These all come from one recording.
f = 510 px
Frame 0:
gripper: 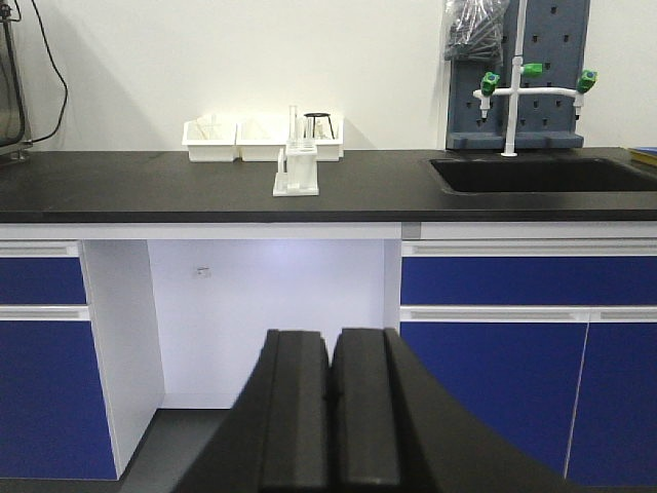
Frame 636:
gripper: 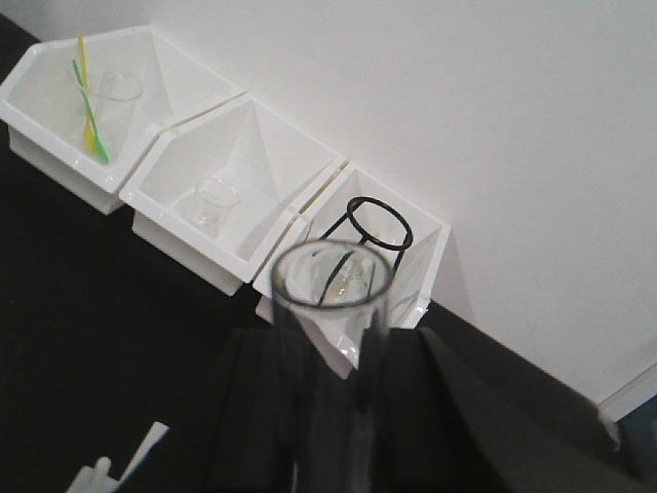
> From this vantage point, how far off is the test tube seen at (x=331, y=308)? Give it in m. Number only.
0.10
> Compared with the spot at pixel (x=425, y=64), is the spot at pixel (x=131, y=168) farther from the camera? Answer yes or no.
no
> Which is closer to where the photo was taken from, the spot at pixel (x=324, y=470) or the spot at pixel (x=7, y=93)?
spot at pixel (x=324, y=470)
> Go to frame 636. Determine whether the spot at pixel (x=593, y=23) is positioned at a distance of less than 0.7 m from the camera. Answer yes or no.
yes
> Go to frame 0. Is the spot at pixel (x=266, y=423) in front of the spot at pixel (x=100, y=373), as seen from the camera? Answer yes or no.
yes
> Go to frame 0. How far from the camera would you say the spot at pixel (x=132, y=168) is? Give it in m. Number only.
1.42
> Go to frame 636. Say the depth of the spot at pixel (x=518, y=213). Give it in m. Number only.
0.63
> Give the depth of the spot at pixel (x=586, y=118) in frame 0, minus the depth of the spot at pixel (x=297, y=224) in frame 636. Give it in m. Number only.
1.16
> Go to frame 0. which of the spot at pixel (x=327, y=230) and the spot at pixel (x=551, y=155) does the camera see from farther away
spot at pixel (x=551, y=155)
